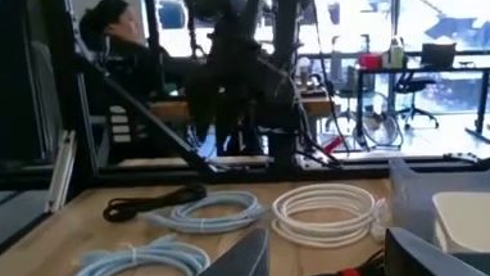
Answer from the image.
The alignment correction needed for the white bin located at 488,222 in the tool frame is 0.200 metres right and 0.150 metres down.
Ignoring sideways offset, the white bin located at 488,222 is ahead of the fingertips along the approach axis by 0.319 metres.
